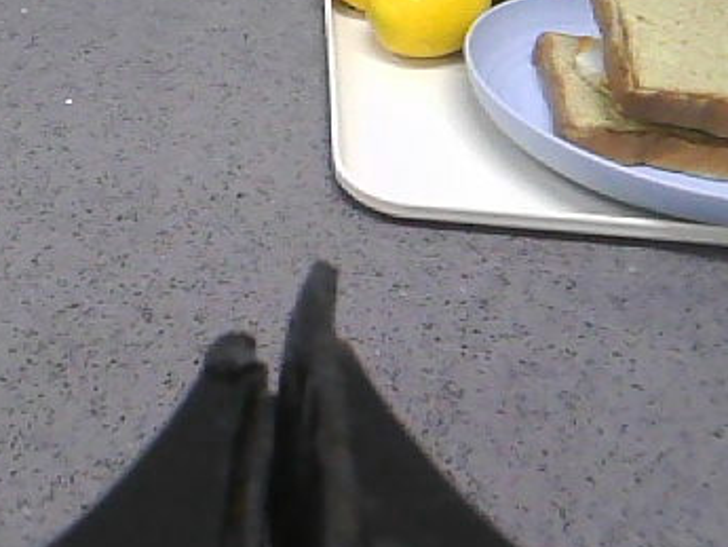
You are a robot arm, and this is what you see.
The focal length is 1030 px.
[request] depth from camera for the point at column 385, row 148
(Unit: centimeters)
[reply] 51.2 cm
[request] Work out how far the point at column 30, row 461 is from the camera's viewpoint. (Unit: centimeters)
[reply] 34.0 cm
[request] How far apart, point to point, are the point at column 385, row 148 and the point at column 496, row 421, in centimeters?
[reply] 17.5 cm
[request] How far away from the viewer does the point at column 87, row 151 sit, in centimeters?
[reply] 47.9 cm
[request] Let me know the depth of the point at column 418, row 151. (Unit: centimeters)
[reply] 51.5 cm
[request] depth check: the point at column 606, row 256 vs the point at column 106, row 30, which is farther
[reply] the point at column 106, row 30
